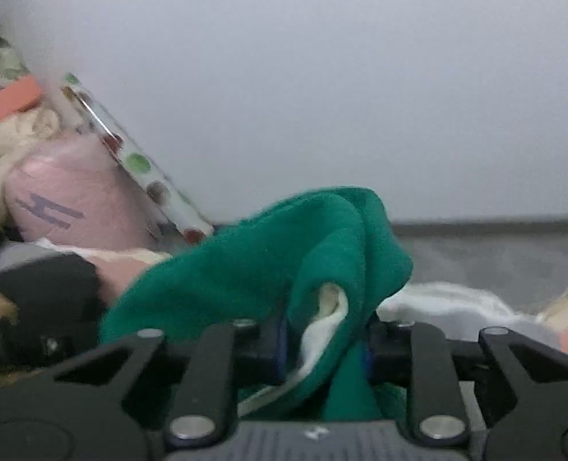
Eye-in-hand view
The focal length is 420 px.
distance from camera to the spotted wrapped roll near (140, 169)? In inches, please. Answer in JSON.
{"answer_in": 58.0}
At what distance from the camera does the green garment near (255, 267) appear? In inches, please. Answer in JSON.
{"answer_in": 6.5}
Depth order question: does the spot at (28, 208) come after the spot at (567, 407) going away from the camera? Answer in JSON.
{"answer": true}
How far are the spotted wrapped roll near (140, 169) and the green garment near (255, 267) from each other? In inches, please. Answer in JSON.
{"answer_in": 56.0}
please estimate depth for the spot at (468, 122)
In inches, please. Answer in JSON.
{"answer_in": 41.1}
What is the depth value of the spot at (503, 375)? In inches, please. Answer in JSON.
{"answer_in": 2.6}
